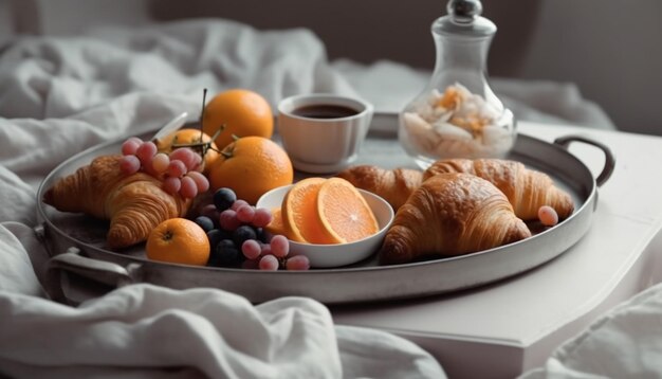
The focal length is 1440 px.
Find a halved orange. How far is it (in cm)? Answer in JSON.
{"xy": [305, 213], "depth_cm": 117.3}
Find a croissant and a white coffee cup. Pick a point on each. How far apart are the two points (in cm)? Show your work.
Croissant: pixel (451, 220), depth ≈ 115.2 cm
White coffee cup: pixel (323, 130), depth ≈ 135.8 cm
Offset across the image ≈ 13.1 cm
Depth offset = 135.8 - 115.2 = 20.6 cm
Distance = sqrt(offset across the image^2 + depth offset^2) = sqrt(13.1^2 + 20.6^2) = 24.4 cm
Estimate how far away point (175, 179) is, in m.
1.213
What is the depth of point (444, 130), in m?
1.337
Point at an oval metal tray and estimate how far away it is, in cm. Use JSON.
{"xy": [328, 283], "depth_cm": 109.8}
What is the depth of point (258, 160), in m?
1.264
